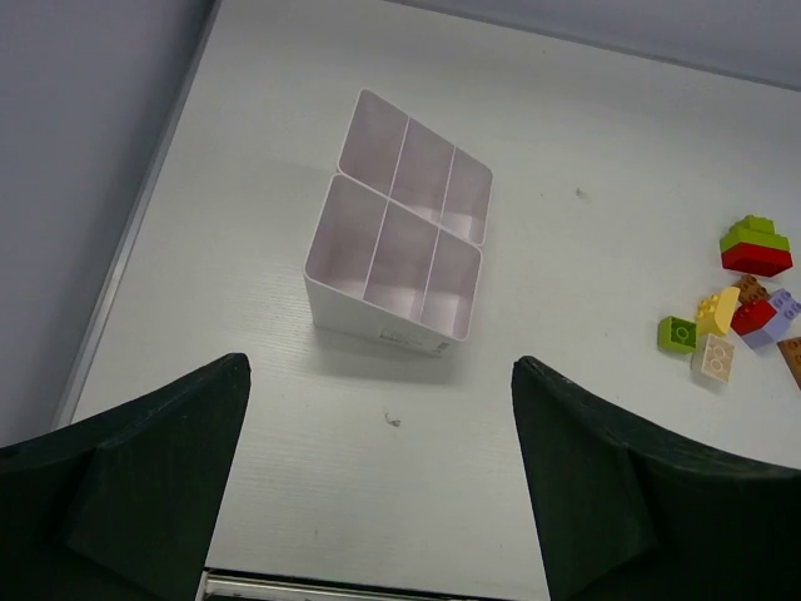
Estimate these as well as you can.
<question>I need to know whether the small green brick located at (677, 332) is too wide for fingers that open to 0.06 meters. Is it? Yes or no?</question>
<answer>No</answer>
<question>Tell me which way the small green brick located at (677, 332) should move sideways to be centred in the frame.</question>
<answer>Left</answer>
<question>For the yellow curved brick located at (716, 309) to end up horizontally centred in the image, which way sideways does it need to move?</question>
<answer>Left</answer>
